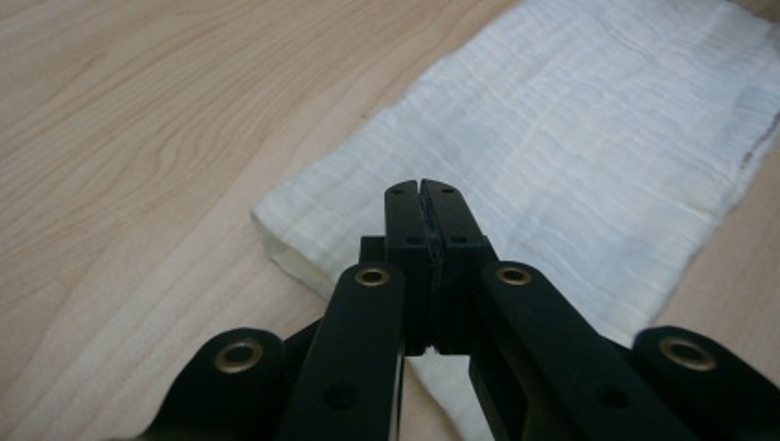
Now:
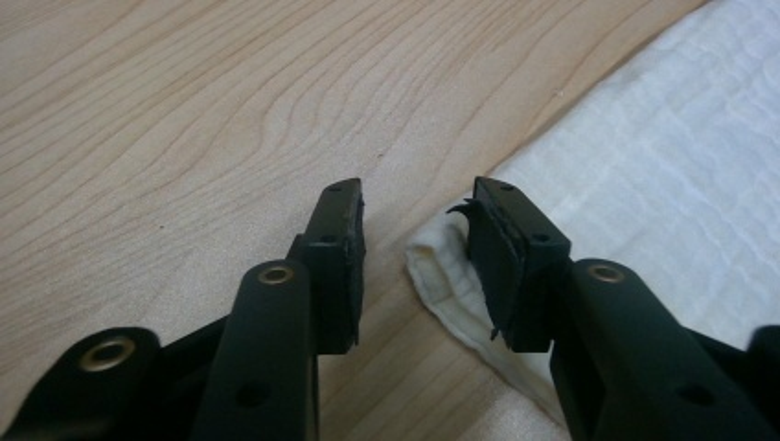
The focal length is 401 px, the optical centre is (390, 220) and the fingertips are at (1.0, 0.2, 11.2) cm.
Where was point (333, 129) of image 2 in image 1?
[208, 156]
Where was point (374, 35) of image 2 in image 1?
[238, 90]
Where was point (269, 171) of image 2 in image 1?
[163, 187]
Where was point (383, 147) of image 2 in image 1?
[242, 164]
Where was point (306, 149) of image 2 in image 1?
[189, 170]
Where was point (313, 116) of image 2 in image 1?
[194, 149]
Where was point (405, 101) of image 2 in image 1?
[258, 133]
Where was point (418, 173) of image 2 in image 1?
[266, 177]
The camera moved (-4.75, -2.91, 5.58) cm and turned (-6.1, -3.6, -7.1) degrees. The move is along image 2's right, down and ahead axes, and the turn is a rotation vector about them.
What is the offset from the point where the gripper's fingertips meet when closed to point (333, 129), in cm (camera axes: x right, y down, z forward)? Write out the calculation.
Same point in image 1: (208, 156)
Lens distortion: small
Corrected for the turn = (208, 156) rotated by (6.1, 3.6, 7.1) degrees = (245, 93)
Parallax in x = 245 − 333 = -88 px
Pixels from centre = 245 − 390 = -145 px
Depth = (focal length × move right − pixels from centre × move ahead) / parallax = (401 × (-4.75) − (-145) × 5.58) / (-88) = (-1904.75 − (-809.1)) / (-88) = -1095.65 / (-88) = 12.5 cm
Right of the camera = (x − centre x) × depth / focal length = (333 − 390) × 12.5 / 401 = -1.8 cm
Down from the camera = (y − centre y) × depth / focal length = (129 − 220) × 12.5 / 401 = -2.8 cm
From the fingertips = (right, down, depth) − fingertips = (-1.8, -2.8, 12.5) − (1.0, 0.2, 11.2) = (-2.8, -3.0, 1.3) cm
Would the fingertips close on that exact spot? no
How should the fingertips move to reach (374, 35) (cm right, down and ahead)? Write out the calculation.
Same point in image 1: (238, 90)
Lens distortion: small
Corrected for the turn = (238, 90) rotated by (6.1, 3.6, 7.1) degrees = (280, 27)
Parallax in x = 280 − 374 = -94 px
Pixels from centre = 280 − 390 = -110 px
Depth = (focal length × move right − pixels from centre × move ahead) / parallax = (401 × (-4.75) − (-110) × 5.58) / (-94) = (-1904.75 − (-613.8)) / (-94) = -1290.95 / (-94) = 13.7 cm
Right of the camera = (x − centre x) × depth / focal length = (374 − 390) × 13.7 / 401 = -0.5 cm
Down from the camera = (y − centre y) × depth / focal length = (35 − 220) × 13.7 / 401 = -6.3 cm
From the fingertips = (right, down, depth) − fingertips = (-0.5, -6.3, 13.7) − (1.0, 0.2, 11.2) = (-1.5, -6.5, 2.5) cm
Would the fingertips close on that exact spot? no
